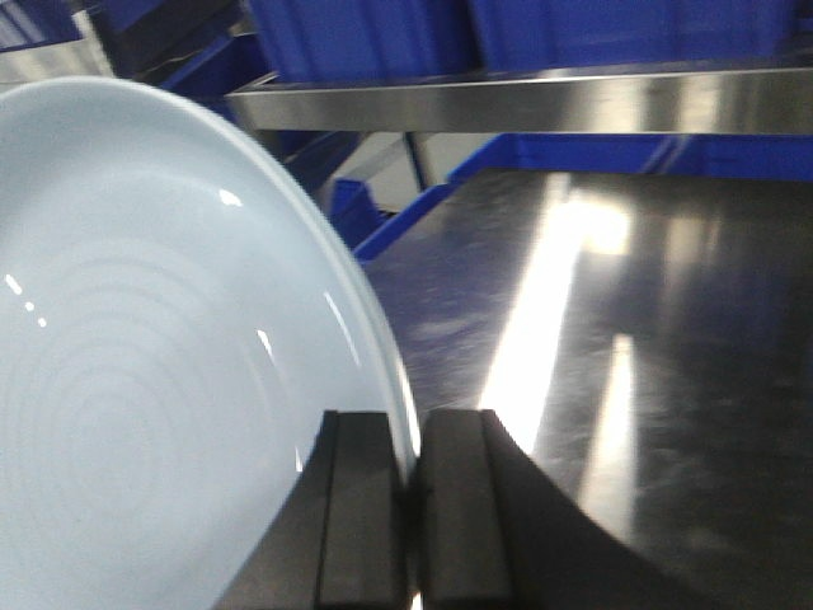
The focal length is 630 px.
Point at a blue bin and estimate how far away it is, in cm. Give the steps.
Pixel: (526, 34)
Edges: (478, 35), (788, 35)
Size in the image = 788 - 478 = 310 px
Real size ~ 31.0 cm
Depth = focal length * real size / size in the image = 630 * 31.0 / 310 = 63.0 cm
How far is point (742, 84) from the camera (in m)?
0.54
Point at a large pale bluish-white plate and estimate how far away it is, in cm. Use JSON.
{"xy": [187, 314], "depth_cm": 15.2}
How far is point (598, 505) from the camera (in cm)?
37.3
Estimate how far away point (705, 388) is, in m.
0.42
